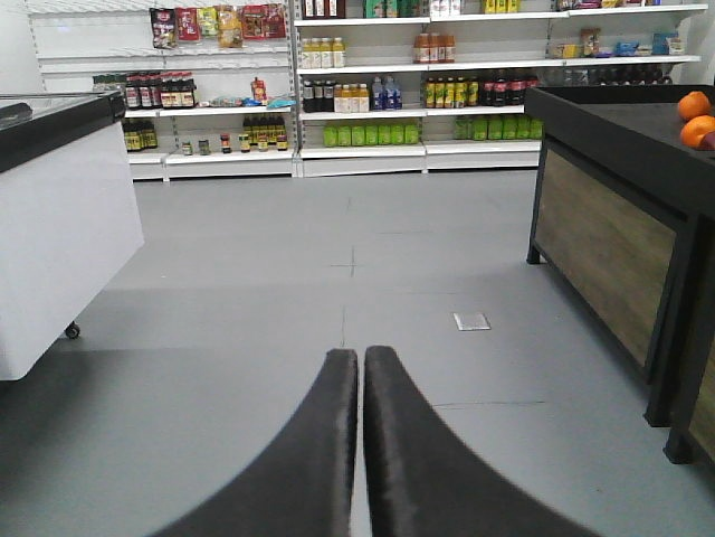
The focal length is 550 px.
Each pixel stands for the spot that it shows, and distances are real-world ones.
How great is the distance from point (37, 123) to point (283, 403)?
3.115 feet

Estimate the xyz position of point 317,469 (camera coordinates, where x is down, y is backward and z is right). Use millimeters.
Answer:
(28, -72, -5)

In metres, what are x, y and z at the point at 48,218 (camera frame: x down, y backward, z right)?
(-0.077, -1.315, -0.723)

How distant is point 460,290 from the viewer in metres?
2.209

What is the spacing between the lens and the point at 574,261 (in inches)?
76.55

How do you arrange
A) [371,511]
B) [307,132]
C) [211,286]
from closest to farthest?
[371,511] → [211,286] → [307,132]

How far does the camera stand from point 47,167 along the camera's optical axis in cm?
131.2

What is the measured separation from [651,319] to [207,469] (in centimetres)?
119.6

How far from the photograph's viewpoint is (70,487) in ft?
4.363

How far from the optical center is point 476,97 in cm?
384.9

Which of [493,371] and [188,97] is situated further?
[188,97]

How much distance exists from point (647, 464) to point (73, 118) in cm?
166.5

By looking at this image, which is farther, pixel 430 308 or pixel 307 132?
pixel 307 132

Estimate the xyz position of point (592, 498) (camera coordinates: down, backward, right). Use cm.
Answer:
(55.1, -124.1, 53.0)

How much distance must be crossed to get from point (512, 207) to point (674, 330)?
188.1 centimetres

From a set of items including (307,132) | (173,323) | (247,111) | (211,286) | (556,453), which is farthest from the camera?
(307,132)

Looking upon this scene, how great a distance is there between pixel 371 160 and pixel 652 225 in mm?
2565

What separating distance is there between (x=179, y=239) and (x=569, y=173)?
1.879 metres

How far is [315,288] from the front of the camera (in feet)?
7.434

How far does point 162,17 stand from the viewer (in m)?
3.775

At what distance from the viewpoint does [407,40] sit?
152.95 inches

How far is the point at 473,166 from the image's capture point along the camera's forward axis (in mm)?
3852

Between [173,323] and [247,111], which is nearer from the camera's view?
[173,323]
